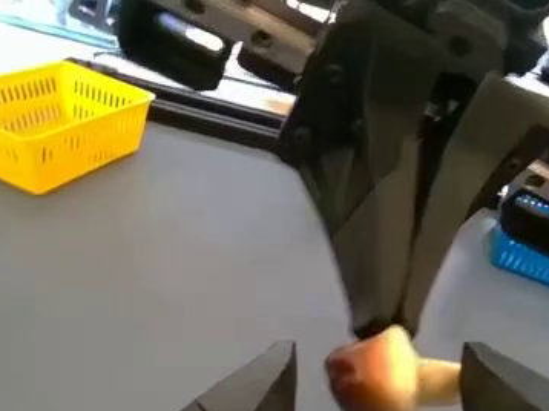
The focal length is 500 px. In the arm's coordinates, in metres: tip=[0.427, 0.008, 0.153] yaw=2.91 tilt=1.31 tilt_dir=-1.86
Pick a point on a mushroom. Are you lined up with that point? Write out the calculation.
Mushroom: pixel (374, 379)
Where the gripper would land if it went straight down: (380, 365)
Offset right in the image ≈ -0.002 m
Offset up in the image ≈ -0.008 m
Image right, in the arm's axes = (cos(yaw), sin(yaw)) = (cos(2.91), sin(2.91)) = (-0.973, 0.230)
Image up, in the arm's axes = (-sin(yaw), cos(yaw)) = (-0.230, -0.973)
Move = offset right × image right + offset up × image up = -0.002 × (-0.973, 0.230) + (-0.008) × (-0.230, -0.973) = (0.004, 0.007) m
New position = tip + move = (0.427, 0.008) + (0.004, 0.007) = (0.431, 0.015) m
Length of the move = √(0.004² + 0.007²) = 0.008 m
Lined up (within 0.02 m)? 0.008 < 0.02, so yes
